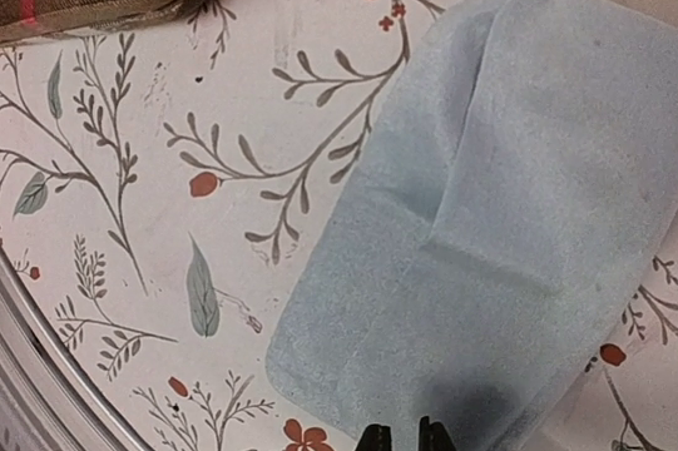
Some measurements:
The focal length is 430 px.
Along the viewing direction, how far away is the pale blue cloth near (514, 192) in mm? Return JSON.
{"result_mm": 91}
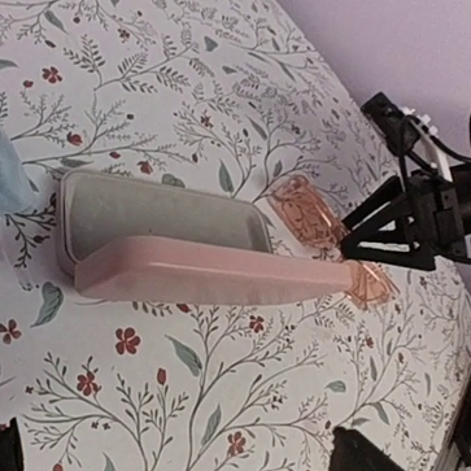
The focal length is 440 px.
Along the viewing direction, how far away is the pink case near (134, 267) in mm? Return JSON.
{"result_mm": 191}
